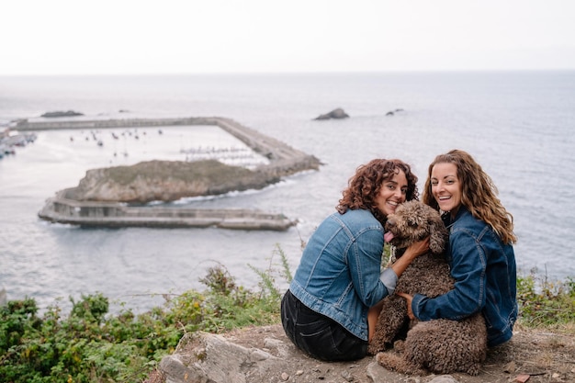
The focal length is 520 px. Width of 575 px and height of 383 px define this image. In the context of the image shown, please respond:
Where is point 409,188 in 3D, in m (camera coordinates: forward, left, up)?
(4.45, -1.03, 0.02)

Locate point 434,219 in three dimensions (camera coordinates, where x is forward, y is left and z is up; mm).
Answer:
(4059, -1135, -213)

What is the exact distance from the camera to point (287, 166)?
53562mm

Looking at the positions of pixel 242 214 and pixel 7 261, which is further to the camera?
pixel 242 214

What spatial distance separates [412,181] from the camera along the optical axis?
440 cm

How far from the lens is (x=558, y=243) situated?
1175 inches

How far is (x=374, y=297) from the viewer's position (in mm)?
4105

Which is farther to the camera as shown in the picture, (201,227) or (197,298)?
(201,227)

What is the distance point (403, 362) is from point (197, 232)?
31082 millimetres

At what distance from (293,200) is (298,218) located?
6014 mm

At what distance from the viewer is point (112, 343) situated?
7305mm

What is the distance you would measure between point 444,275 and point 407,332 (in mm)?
554

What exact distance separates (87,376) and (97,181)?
38.4m

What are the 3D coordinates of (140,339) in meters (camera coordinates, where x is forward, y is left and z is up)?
(7.49, 2.09, -2.11)

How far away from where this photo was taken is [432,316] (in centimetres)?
393

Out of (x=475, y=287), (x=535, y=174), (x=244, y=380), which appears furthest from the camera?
(x=535, y=174)

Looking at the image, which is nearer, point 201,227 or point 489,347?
point 489,347

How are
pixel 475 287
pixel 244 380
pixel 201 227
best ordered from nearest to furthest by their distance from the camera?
pixel 475 287 → pixel 244 380 → pixel 201 227

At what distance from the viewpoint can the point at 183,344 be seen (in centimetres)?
536

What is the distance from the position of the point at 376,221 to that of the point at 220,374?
2.00m

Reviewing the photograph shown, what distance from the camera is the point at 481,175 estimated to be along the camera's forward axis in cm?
418

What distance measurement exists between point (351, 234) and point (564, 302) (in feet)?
15.4

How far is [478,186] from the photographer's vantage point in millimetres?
4062
